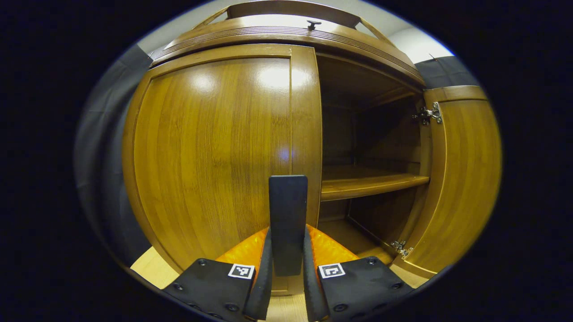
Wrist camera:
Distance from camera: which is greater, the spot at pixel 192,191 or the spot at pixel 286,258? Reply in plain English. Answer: The spot at pixel 192,191 is deeper.
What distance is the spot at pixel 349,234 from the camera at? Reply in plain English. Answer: It's 16.9 inches away.
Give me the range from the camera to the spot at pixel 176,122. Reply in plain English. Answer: Estimated at 4.9 inches.
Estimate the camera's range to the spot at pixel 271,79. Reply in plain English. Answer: Roughly 5.3 inches from the viewpoint.
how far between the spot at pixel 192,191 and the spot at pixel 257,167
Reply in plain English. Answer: I get 3.4 inches.
